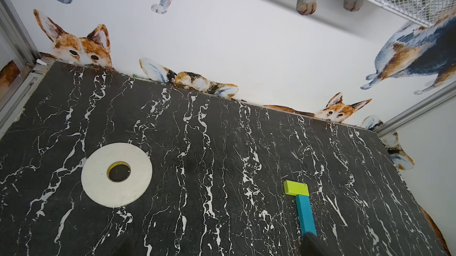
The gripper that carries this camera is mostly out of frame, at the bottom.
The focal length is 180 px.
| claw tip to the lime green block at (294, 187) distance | 0.388 m. |
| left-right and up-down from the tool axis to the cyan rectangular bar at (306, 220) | Right 0.202 m, down 0.234 m. |
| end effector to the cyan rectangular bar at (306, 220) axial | 0.215 m. |
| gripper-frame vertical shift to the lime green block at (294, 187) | Down 0.197 m. |
